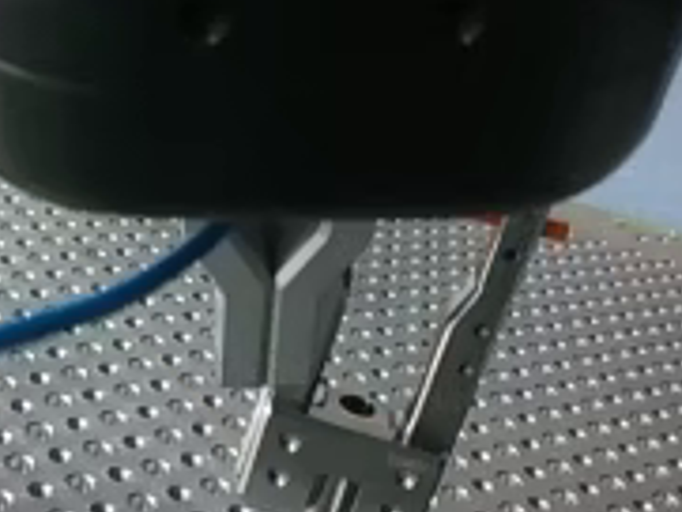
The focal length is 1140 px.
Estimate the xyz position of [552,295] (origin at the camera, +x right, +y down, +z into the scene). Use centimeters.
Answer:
(10.5, 2.0, 60.0)

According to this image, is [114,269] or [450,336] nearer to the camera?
[450,336]

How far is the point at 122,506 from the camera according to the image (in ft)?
1.12

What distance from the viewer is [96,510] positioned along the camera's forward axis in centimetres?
33.8

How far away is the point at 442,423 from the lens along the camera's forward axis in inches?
7.24

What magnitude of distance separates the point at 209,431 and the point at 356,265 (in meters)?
0.19

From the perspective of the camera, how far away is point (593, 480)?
440 mm

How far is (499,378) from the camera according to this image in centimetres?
49.6

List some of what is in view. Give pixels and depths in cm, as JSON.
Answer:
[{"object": "clip", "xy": [337, 464], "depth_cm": 18.2}]

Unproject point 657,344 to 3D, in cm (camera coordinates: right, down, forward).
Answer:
(15.1, 4.3, 58.0)

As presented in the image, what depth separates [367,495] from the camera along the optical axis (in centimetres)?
18.4

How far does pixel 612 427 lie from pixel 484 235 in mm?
191

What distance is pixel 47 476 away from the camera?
0.34m

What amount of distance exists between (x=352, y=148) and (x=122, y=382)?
33.3cm

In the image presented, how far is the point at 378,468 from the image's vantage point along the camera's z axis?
18.2 centimetres

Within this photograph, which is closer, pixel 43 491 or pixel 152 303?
pixel 43 491

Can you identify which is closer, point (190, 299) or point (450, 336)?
point (450, 336)

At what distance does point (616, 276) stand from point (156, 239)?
10.47 inches
